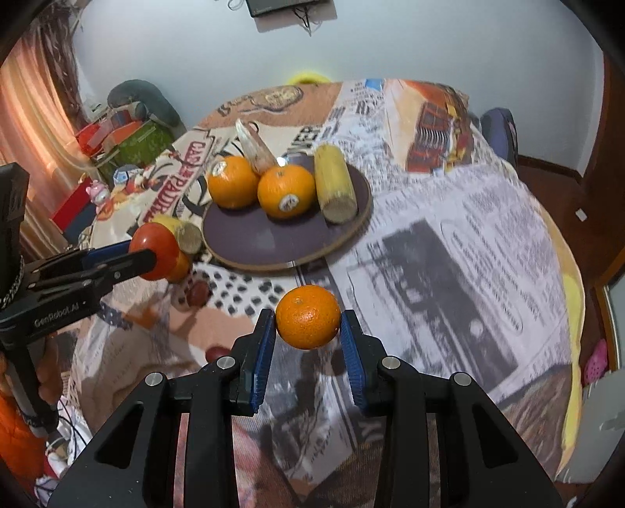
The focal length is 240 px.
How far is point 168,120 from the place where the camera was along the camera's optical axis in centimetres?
121.3

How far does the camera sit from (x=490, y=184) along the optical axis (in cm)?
23.3

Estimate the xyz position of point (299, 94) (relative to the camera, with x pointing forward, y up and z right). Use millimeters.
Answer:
(500, 408, -15)

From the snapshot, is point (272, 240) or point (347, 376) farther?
point (272, 240)

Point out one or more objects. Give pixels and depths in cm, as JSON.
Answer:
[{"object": "small mandarin", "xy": [308, 317], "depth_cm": 11.0}]

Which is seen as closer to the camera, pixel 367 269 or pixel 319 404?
pixel 319 404

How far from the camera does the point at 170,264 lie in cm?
18.6

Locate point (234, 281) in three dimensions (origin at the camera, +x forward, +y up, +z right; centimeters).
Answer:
(22.4, -2.1, -6.7)

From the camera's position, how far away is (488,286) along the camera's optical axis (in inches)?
6.59

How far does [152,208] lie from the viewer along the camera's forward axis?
1.094 feet

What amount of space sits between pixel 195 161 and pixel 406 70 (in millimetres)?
1172

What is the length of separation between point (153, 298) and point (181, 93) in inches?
61.16

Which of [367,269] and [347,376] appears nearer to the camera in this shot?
[347,376]

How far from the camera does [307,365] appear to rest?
16.5cm

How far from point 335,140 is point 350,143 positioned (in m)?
0.025

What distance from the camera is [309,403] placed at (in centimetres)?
14.8

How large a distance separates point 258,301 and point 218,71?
1467 mm

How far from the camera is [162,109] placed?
3.700 feet
